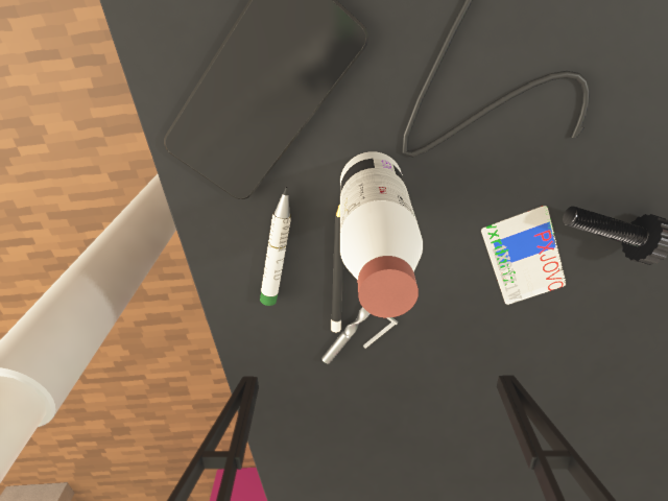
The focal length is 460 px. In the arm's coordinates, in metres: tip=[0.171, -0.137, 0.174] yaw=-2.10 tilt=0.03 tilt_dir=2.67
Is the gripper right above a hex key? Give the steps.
Hex key: pixel (382, 332)
Spot straight below the gripper: (356, 151)
Gap right in the picture ≈ 0.025 m
Gap up in the picture ≈ -0.175 m
Picture right, in the arm's axes = (cos(yaw), sin(yaw)) = (cos(-2.10), sin(-2.10)) = (-0.505, -0.863)
Picture up, in the arm's axes = (-sin(yaw), cos(yaw)) = (0.863, -0.505)
Move = gap right × picture right + gap up × picture up = 0.025 × (-0.505, -0.863) + (-0.175) × (0.863, -0.505) = (-0.164, 0.067) m
New position = tip + move = (0.171, -0.137) + (-0.164, 0.067) = (0.007, -0.070) m
Length of the move = √((-0.164)² + 0.067²) = 0.177 m
Lined up (within 0.02 m)? 0.177 ≥ 0.02, so no
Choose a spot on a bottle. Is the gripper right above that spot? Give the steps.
Bottle: pixel (379, 234)
Spot straight below the gripper: (356, 151)
Gap right in the picture ≈ 0.009 m
Gap up in the picture ≈ -0.007 m
Picture right, in the arm's axes = (cos(yaw), sin(yaw)) = (cos(-2.10), sin(-2.10)) = (-0.505, -0.863)
Picture up, in the arm's axes = (-sin(yaw), cos(yaw)) = (0.863, -0.505)
Move = gap right × picture right + gap up × picture up = 0.009 × (-0.505, -0.863) + (-0.007) × (0.863, -0.505) = (-0.011, -0.004) m
New position = tip + move = (0.171, -0.137) + (-0.011, -0.004) = (0.160, -0.141) m
Length of the move = √((-0.011)² + (-0.004)²) = 0.012 m
Lined up (within 0.02 m)? 0.012 < 0.02, so yes
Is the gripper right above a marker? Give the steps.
Marker: pixel (276, 251)
Spot straight below the gripper: (356, 151)
Gap right in the picture ≈ -0.066 m
Gap up in the picture ≈ -0.078 m
Picture right, in the arm's axes = (cos(yaw), sin(yaw)) = (cos(-2.10), sin(-2.10)) = (-0.505, -0.863)
Picture up, in the arm's axes = (-sin(yaw), cos(yaw)) = (0.863, -0.505)
Move = gap right × picture right + gap up × picture up = -0.066 × (-0.505, -0.863) + (-0.078) × (0.863, -0.505) = (-0.034, 0.096) m
New position = tip + move = (0.171, -0.137) + (-0.034, 0.096) = (0.137, -0.041) m
Length of the move = √((-0.034)² + 0.096²) = 0.102 m
Lined up (within 0.02 m)? 0.102 ≥ 0.02, so no
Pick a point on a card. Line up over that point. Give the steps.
Card: pixel (524, 255)
Spot straight below the gripper: (356, 151)
Gap right in the picture ≈ 0.144 m
Gap up in the picture ≈ -0.093 m
Picture right, in the arm's axes = (cos(yaw), sin(yaw)) = (cos(-2.10), sin(-2.10)) = (-0.505, -0.863)
Picture up, in the arm's axes = (-sin(yaw), cos(yaw)) = (0.863, -0.505)
Move = gap right × picture right + gap up × picture up = 0.144 × (-0.505, -0.863) + (-0.093) × (0.863, -0.505) = (-0.153, -0.077) m
New position = tip + move = (0.171, -0.137) + (-0.153, -0.077) = (0.018, -0.214) m
Length of the move = √((-0.153)² + (-0.077)²) = 0.171 m
Lined up before the move (within 0.02 m)? 0.171 ≥ 0.02, so no
